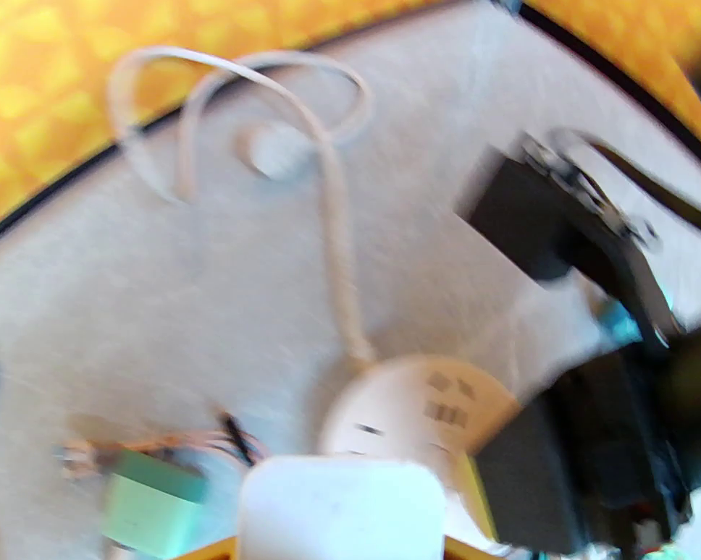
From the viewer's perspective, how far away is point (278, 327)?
0.26 metres

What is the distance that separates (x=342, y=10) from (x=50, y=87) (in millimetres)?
260

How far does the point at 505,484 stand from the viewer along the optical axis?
14.9 cm

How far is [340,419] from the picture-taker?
0.702 ft

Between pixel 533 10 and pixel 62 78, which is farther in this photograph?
pixel 533 10

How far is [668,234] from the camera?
12.51 inches

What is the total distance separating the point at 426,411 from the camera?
0.715 ft

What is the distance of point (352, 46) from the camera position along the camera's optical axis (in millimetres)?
382

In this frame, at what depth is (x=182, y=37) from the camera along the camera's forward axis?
11.91 inches

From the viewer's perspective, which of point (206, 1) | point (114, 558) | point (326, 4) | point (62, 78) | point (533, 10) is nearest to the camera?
point (114, 558)

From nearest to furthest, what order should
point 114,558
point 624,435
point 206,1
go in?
point 624,435
point 114,558
point 206,1

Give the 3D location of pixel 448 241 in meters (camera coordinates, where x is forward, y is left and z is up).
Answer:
(0.294, -0.060, 0.024)

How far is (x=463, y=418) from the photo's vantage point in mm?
217

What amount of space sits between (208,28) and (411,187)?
192 mm

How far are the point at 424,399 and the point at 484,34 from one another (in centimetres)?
36.5

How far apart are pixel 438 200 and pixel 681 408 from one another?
0.22 meters

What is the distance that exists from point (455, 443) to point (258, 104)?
0.27 meters

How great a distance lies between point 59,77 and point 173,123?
99mm

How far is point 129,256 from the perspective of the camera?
0.27 metres

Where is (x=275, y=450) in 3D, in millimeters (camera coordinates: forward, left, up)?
(229, 36, -84)

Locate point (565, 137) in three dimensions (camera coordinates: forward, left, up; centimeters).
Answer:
(35.2, -17.4, 11.6)

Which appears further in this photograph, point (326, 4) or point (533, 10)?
point (533, 10)

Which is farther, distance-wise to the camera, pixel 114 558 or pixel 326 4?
pixel 326 4
